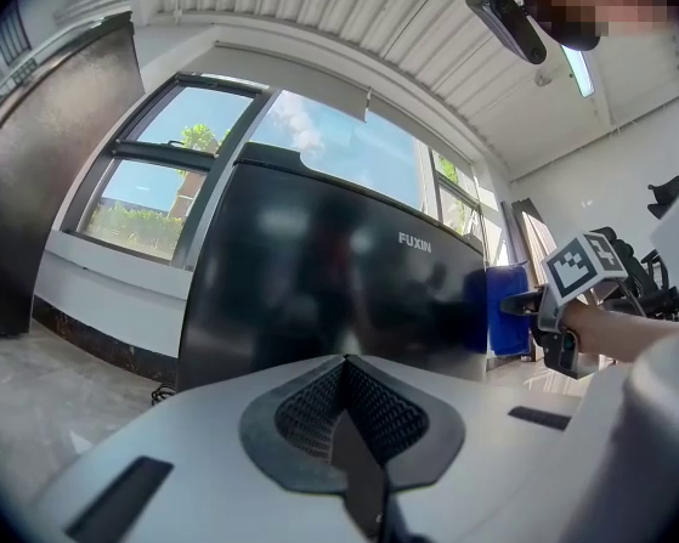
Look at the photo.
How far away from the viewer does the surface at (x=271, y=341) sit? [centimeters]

13.5

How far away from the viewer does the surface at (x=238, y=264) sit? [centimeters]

13.6

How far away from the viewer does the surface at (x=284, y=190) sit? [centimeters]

15.9

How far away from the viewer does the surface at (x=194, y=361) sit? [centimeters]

11.2

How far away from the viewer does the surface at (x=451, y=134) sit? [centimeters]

178.0

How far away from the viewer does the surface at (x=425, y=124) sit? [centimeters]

172.7

